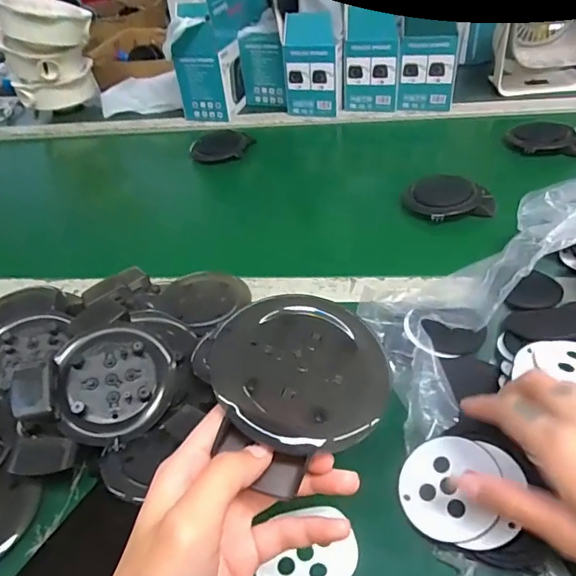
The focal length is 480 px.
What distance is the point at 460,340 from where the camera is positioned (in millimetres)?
400

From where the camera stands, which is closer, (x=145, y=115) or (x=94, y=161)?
(x=145, y=115)

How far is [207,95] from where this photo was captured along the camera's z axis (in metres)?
0.786

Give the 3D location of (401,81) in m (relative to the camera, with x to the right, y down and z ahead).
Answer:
(0.180, -0.326, 0.752)

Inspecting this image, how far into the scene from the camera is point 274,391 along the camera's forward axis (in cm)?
23.2

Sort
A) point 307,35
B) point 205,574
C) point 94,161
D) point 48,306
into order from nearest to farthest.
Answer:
1. point 205,574
2. point 48,306
3. point 307,35
4. point 94,161

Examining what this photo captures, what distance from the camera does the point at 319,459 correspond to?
0.224m

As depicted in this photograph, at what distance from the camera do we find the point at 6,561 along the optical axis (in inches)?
11.74

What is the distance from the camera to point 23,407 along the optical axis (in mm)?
313

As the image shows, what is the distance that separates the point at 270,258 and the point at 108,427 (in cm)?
63.5

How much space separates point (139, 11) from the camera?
73.34 inches

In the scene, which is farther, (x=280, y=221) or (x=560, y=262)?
(x=280, y=221)

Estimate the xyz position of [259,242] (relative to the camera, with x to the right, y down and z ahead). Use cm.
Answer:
(-5.5, -8.8, 92.4)

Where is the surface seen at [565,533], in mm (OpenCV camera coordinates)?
(126, 112, 217)

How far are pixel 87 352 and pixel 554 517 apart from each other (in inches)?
12.11

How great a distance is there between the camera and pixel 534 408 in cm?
24.4

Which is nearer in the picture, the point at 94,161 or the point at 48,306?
the point at 48,306

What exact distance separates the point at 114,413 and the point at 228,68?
0.632m

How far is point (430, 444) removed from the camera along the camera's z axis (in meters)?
0.317

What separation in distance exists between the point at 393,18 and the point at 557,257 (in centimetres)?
44.0

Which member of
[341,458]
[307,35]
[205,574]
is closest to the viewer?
[205,574]

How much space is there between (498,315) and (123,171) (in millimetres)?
878

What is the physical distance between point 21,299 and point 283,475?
0.357 m
